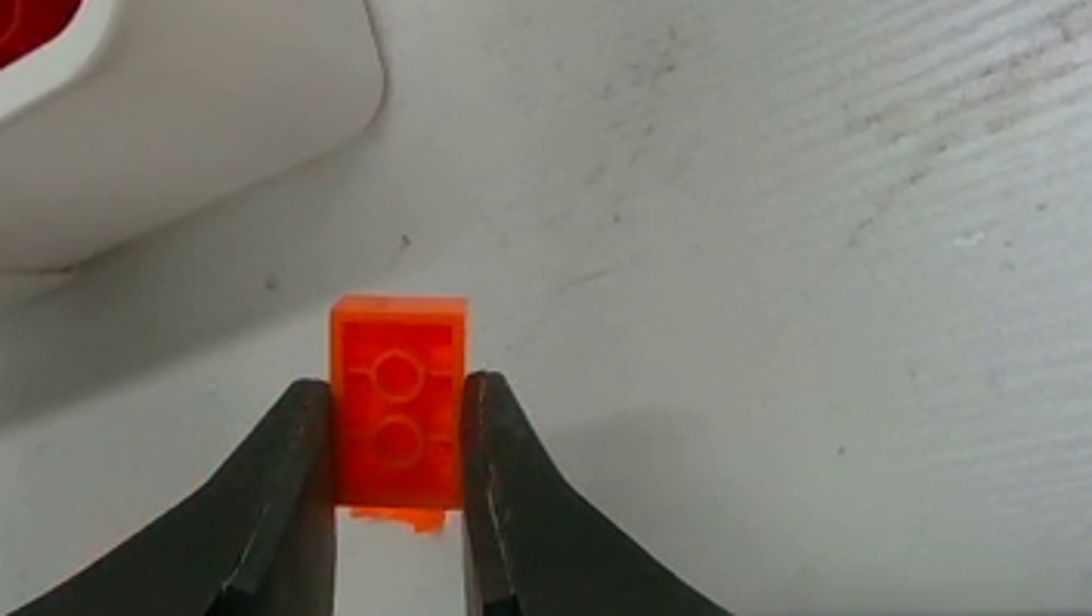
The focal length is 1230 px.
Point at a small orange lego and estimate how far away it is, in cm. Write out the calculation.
Location: (394, 345)
Endpoints: (399, 298), (399, 515)
Span in pixels = 515 − 298 = 217 px
True span ≈ 2.6 cm
Distance = focal length × true span ÷ span in pixels = 1230 × 2.6 ÷ 217 = 14.7 cm
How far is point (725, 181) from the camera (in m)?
0.211
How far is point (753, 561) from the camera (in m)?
0.204
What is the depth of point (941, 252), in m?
0.193
